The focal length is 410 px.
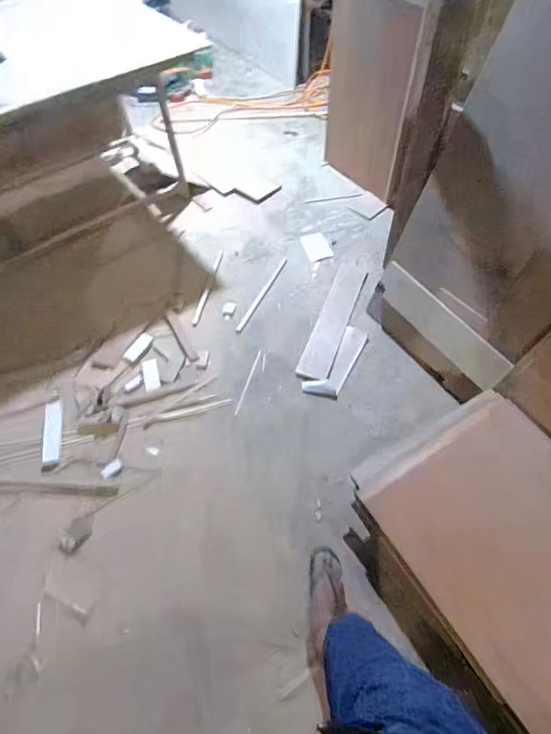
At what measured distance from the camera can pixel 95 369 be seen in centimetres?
182.9

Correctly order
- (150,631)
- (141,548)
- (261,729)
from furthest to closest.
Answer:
(141,548)
(150,631)
(261,729)

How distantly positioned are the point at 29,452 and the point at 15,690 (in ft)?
2.534

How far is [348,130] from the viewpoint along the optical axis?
7.261 ft

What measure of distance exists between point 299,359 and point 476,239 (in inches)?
33.27

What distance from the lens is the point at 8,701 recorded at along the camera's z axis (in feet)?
3.958

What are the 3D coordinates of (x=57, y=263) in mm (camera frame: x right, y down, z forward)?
(-1086, -514, 2044)

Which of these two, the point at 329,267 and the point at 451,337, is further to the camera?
the point at 329,267

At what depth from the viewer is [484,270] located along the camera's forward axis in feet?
5.064

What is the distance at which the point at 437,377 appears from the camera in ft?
5.641

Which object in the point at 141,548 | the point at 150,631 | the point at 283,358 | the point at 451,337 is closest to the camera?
the point at 150,631

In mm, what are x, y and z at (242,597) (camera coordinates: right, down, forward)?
(-110, 781, 1386)

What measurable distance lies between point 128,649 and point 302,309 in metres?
1.509

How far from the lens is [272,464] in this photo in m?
1.655

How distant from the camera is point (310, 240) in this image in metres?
2.194

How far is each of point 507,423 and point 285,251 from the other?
4.377 feet

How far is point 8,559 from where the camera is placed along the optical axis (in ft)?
4.615

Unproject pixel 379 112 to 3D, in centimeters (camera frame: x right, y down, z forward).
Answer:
(52.3, -127.6, 205.4)

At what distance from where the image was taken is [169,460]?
1.632 m

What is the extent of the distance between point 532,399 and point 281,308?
1.122m

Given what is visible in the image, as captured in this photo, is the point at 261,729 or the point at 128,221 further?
the point at 128,221

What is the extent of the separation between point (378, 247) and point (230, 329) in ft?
2.929

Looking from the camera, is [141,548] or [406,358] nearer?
[141,548]
